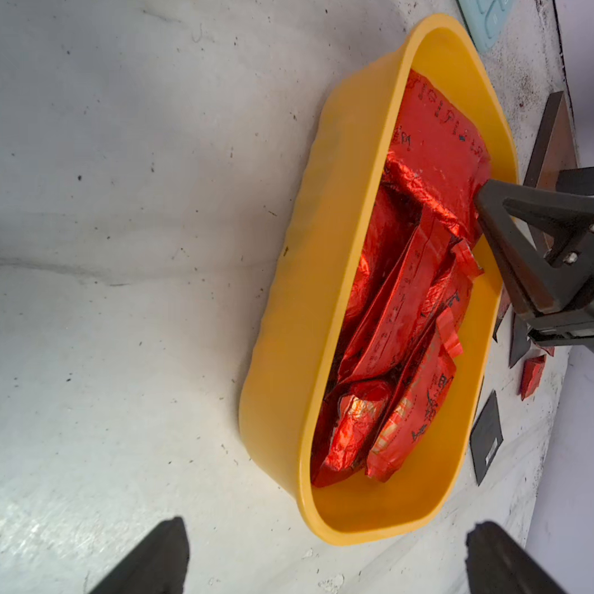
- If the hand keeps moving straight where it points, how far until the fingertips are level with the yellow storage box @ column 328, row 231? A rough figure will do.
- 0.11 m
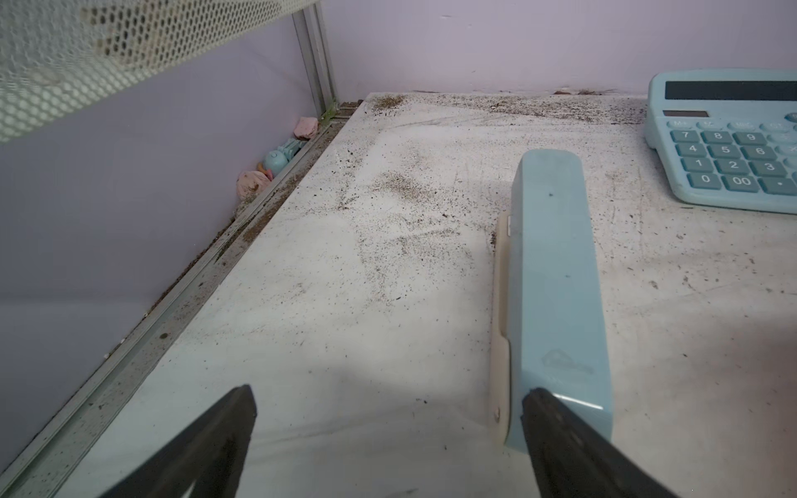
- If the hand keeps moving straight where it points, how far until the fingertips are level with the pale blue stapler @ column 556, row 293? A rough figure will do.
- 0.04 m
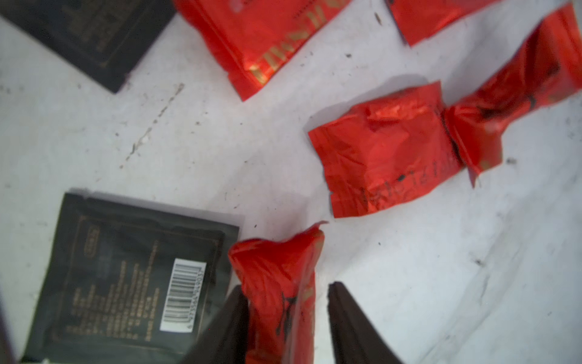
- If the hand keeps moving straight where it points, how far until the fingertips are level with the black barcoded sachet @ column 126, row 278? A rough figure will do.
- 0.01 m
